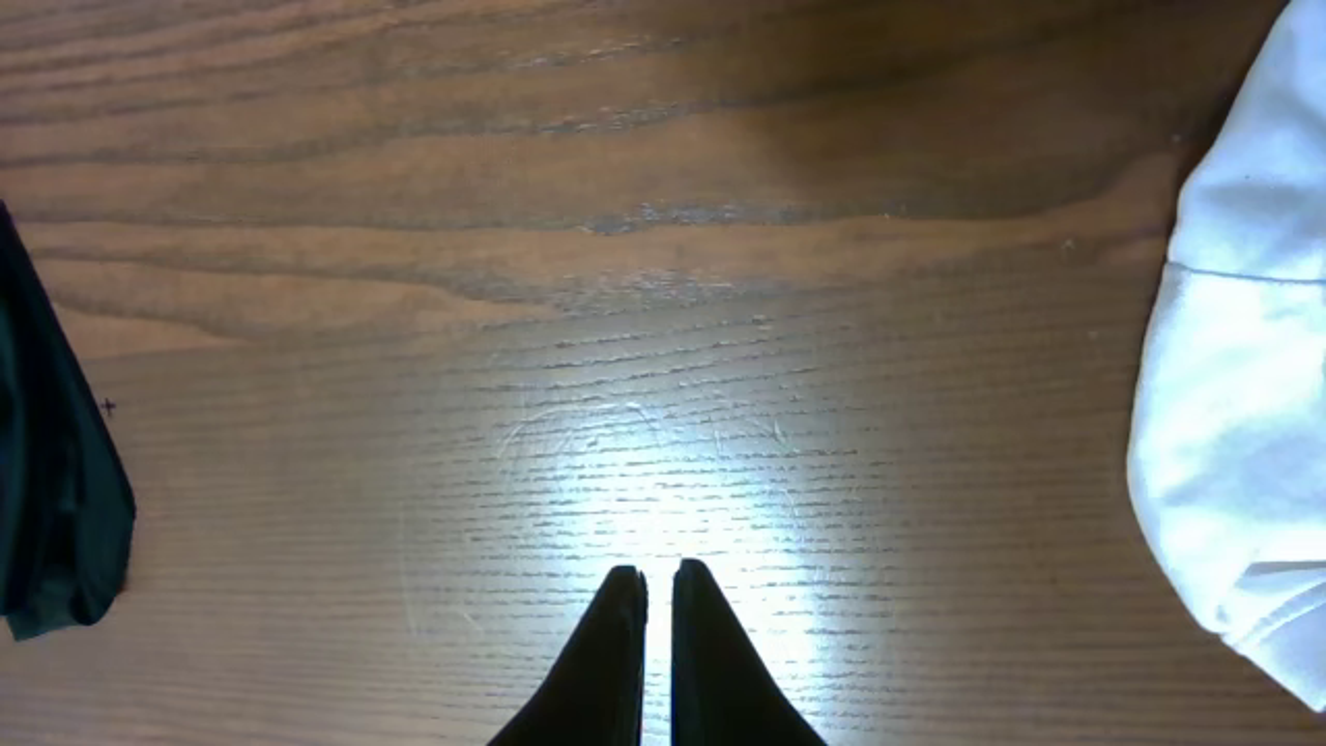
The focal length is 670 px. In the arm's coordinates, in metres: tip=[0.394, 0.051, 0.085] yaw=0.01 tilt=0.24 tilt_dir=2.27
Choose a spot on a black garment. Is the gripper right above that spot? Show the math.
Black garment: at (67, 498)
Spot straight below the gripper: (711, 411)
Offset right in the picture ≈ -0.223 m
Offset up in the picture ≈ -0.045 m
Picture right, in the arm's axes = (cos(yaw), sin(yaw)) = (cos(0.01), sin(0.01)) = (1.000, 0.010)
Picture up, in the arm's axes = (-sin(yaw), cos(yaw)) = (-0.010, 1.000)
Move = offset right × picture right + offset up × picture up = -0.223 × (1.000, 0.010) + (-0.045) × (-0.010, 1.000) = (-0.223, -0.047) m
Target = tip + move = (0.394, 0.051) + (-0.223, -0.047) = (0.171, 0.004) m
Length of the move = √((-0.223)² + (-0.047)²) = 0.228 m
Lined up (within 0.02 m)? 0.228 ≥ 0.02, so no
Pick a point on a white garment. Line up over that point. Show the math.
White garment: at (1227, 452)
Spot straight below the gripper: (711, 411)
Offset right in the picture ≈ 0.123 m
Offset up in the picture ≈ 0.000 m
Picture right, in the arm's axes = (cos(yaw), sin(yaw)) = (cos(0.01), sin(0.01)) = (1.000, 0.010)
Picture up, in the arm's axes = (-sin(yaw), cos(yaw)) = (-0.010, 1.000)
Move = offset right × picture right + offset up × picture up = 0.123 × (1.000, 0.010) + 0.000 × (-0.010, 1.000) = (0.123, 0.001) m
Target = tip + move = (0.394, 0.051) + (0.123, 0.001) = (0.517, 0.052) m
Length of the move = √(0.123² + 0.001²) = 0.123 m
Lined up before moving (within 0.02 m)? 0.123 ≥ 0.02, so no
